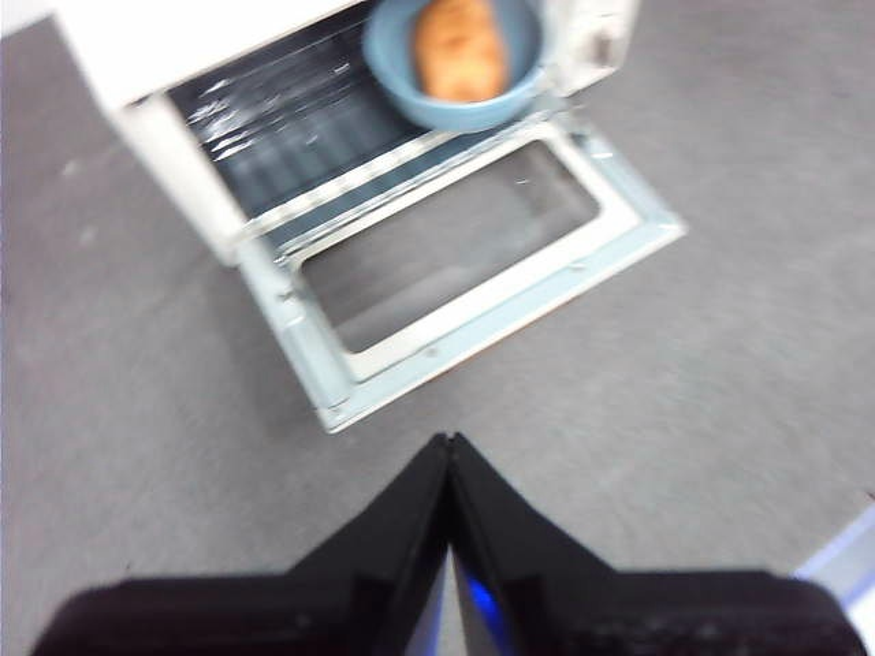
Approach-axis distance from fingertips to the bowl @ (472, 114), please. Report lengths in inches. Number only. 14.4
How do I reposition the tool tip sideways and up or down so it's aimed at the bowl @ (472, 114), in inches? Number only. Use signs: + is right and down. (+0.7, -2.3)
